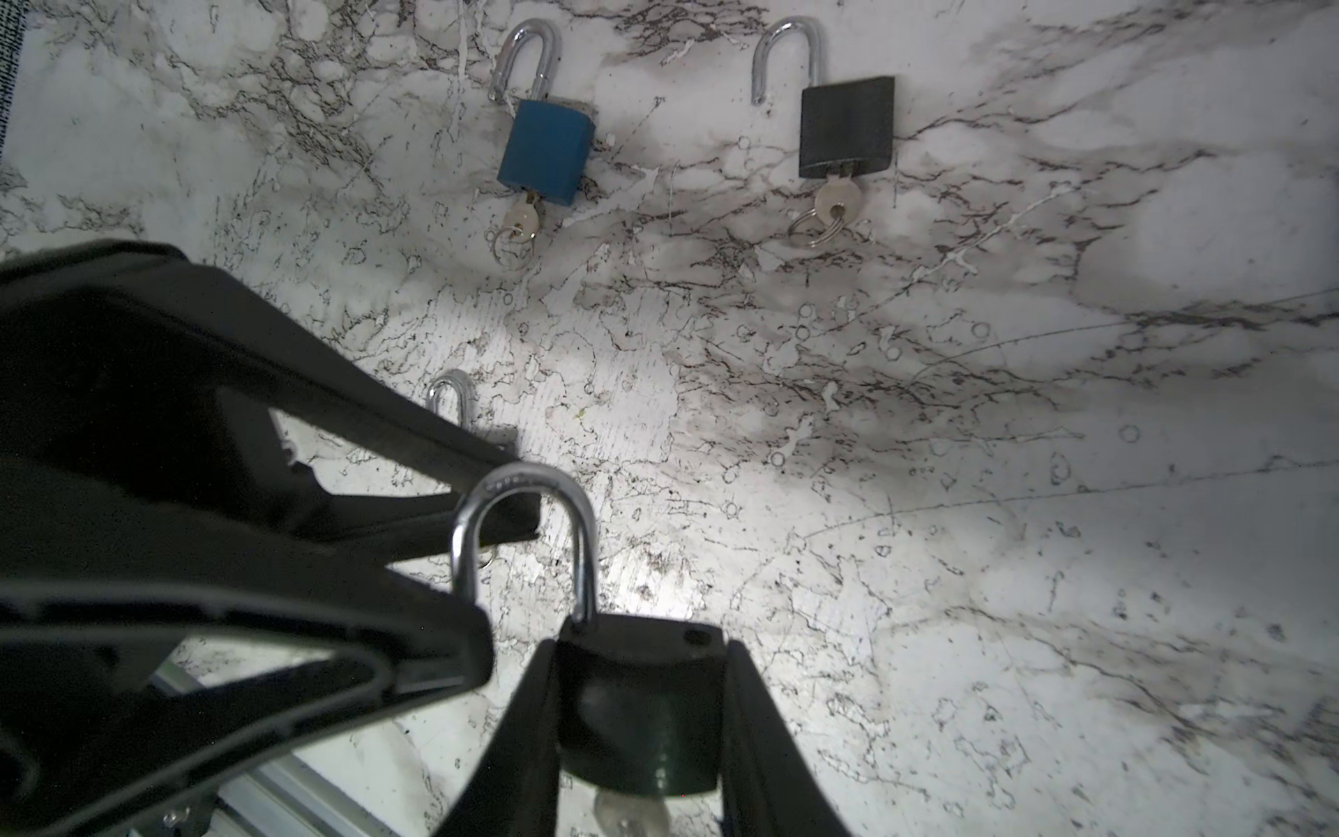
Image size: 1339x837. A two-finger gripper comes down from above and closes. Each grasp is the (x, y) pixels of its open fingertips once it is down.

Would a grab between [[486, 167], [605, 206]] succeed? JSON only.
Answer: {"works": true}

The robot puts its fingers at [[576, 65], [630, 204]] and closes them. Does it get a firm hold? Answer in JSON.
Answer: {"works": false, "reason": "slips"}

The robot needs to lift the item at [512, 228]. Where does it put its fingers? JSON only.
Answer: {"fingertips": [[493, 167], [602, 195]]}

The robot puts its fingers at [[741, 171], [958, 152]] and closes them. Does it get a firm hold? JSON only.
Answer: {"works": true}

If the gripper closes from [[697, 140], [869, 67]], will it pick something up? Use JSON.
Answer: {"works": false, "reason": "slips"}

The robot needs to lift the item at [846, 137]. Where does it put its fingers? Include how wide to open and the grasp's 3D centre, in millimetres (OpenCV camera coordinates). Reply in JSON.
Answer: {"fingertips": [[771, 171], [921, 153]], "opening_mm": 53, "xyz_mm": [73, -85, 177]}

